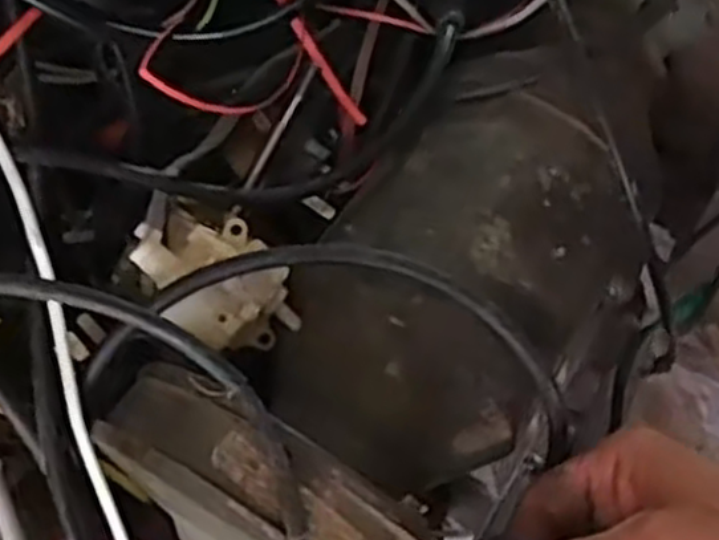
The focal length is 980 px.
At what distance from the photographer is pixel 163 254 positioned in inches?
16.16

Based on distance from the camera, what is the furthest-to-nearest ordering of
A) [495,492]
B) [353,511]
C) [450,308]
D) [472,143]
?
[495,492] → [472,143] → [450,308] → [353,511]

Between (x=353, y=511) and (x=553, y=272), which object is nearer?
(x=353, y=511)

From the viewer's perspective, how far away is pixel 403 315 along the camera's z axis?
395mm

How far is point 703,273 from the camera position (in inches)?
42.35

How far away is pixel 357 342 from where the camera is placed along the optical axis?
39.8cm

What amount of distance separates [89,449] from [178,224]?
0.107 metres

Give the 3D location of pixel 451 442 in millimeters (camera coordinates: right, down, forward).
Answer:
(38, 72, 413)

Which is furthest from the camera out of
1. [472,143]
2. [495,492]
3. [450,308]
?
[495,492]

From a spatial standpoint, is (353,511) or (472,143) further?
(472,143)

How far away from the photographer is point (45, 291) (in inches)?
13.23

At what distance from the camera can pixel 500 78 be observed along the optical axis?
0.452 meters

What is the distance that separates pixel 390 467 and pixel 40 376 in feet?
0.487

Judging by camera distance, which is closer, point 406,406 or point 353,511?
point 353,511

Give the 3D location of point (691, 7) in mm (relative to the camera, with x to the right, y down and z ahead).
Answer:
(156, -123, 460)

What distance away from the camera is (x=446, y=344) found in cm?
39.5

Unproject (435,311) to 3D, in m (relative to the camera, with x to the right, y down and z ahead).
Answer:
(0.031, 0.016, 0.396)

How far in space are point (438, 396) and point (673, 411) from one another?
1.154m

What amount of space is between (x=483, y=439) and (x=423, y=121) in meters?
0.146

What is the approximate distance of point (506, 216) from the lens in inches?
16.35

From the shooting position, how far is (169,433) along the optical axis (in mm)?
359

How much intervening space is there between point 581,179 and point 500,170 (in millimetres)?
38

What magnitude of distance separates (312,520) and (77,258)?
0.262 m
